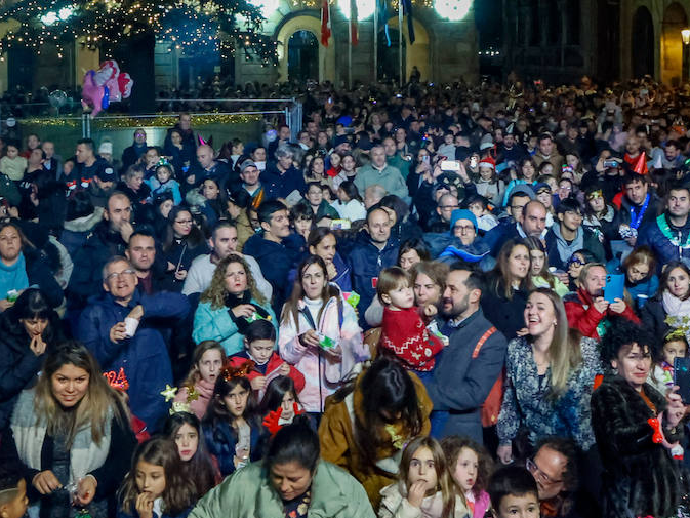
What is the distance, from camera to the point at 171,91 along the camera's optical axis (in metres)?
37.4

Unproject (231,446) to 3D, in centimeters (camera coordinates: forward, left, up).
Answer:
(615, 56, -93)

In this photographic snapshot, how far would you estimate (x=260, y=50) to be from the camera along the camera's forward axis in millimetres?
31519

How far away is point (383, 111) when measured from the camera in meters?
26.0

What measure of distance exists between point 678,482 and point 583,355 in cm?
116

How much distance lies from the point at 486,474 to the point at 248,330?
1861 mm

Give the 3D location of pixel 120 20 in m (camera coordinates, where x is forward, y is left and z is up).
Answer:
(29.67, 5.39, 5.75)

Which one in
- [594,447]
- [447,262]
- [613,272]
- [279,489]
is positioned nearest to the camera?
[279,489]

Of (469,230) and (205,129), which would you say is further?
(205,129)

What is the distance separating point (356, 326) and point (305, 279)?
0.43 metres

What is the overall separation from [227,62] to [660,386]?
140 feet

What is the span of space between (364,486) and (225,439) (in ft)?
2.72

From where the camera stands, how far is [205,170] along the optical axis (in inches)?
604

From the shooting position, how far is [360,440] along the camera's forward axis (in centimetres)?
587

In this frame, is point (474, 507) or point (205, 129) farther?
point (205, 129)

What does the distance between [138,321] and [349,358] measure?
1.26 metres

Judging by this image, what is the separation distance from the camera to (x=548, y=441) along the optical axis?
558 cm

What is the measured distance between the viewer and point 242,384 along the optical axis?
20.3 feet

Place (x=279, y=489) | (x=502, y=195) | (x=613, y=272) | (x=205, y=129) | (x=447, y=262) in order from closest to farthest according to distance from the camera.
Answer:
(x=279, y=489), (x=447, y=262), (x=613, y=272), (x=502, y=195), (x=205, y=129)

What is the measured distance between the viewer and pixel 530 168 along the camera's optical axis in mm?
13494

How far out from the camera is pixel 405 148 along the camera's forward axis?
18682 mm

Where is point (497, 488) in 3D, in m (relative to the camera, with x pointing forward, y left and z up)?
(4.82, -0.60, -0.90)
